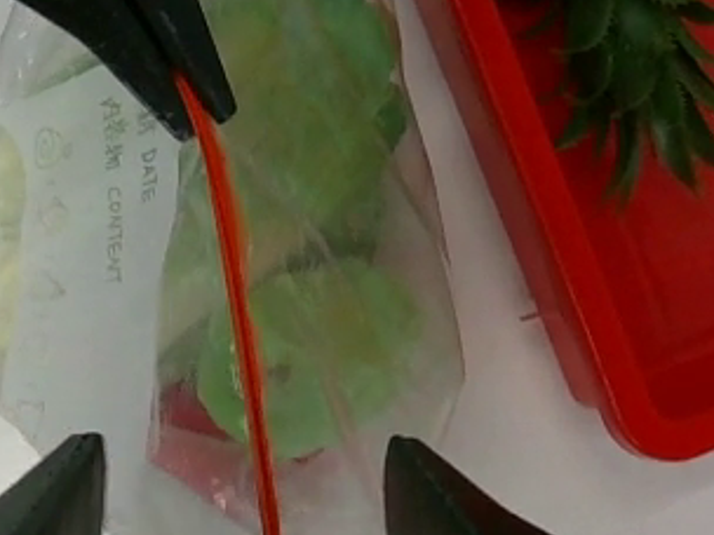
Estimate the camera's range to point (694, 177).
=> It's 36.8 cm away.
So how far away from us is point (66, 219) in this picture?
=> Point (66, 219) sits about 21.0 cm away.
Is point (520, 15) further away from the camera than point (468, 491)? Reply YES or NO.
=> YES
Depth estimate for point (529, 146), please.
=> It's 31.2 cm away.
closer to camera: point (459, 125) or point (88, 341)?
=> Point (88, 341) is in front.
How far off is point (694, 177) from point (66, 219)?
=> Just about 25.1 cm.
